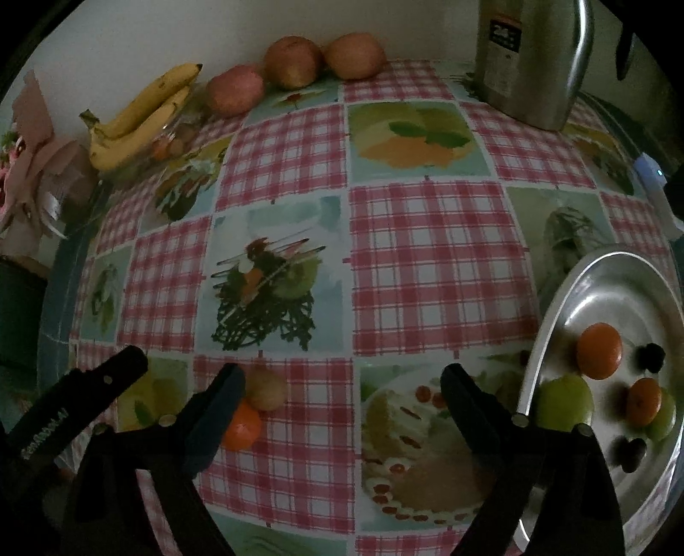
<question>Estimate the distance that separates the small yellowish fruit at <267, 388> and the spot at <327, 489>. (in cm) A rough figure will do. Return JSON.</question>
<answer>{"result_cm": 8}</answer>
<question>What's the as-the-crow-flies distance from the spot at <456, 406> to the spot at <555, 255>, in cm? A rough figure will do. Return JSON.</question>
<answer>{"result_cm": 14}</answer>
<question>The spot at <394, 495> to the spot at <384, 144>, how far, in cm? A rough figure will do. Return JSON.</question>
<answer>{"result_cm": 26}</answer>
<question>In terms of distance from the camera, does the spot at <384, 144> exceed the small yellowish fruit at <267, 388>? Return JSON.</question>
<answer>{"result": true}</answer>
